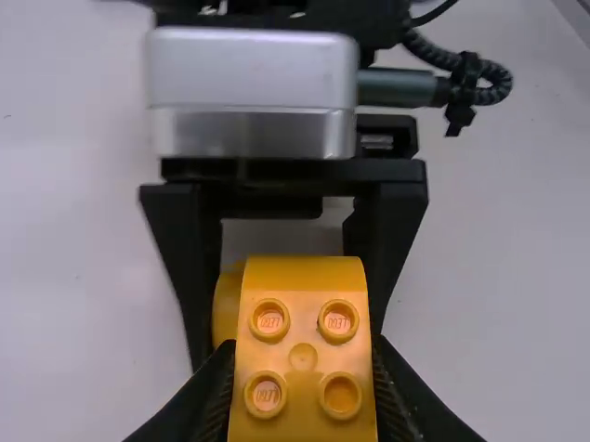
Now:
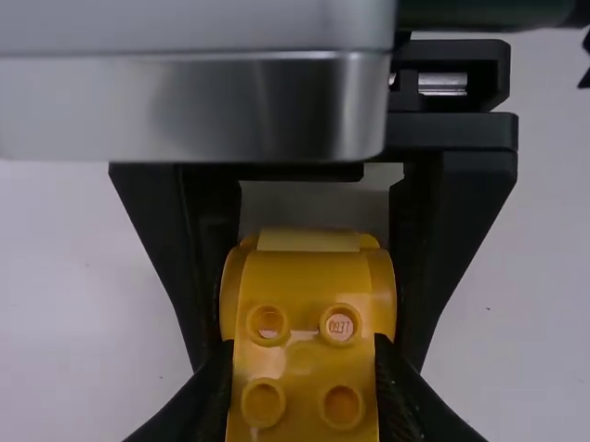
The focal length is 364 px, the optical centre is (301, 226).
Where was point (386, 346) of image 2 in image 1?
on the gripper
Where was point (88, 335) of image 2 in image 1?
[79, 333]
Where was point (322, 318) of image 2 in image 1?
moved
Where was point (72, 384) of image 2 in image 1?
[62, 373]
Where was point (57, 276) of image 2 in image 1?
[55, 288]
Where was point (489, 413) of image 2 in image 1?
hidden
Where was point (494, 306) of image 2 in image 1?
[407, 301]
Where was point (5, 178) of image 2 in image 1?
[16, 214]
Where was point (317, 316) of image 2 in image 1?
moved
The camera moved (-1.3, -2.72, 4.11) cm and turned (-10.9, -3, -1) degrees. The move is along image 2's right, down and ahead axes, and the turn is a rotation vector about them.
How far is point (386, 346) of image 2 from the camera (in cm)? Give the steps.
Same point in image 1: it moves with the camera, so can't triangulate
Estimated depth ≈ 8.3 cm
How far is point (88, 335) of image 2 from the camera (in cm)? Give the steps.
Same point in image 1: (79, 333)
Lens distortion: small
Corrected for the turn = (79, 333) rotated by (10.9, 3, 1) degrees = (110, 255)
Disparity in y = 255 - 335 = -80 px
Pixels from centre = 255 - 226 = 29 px
Depth = (focal length · move down - pixels from centre · move ahead) / disparity = (364 · (-2.72) - 29 · 4.11) / (-80) = (-990.08 - 119.19) / (-80) = -1109.27 / (-80) = 13.9 cm
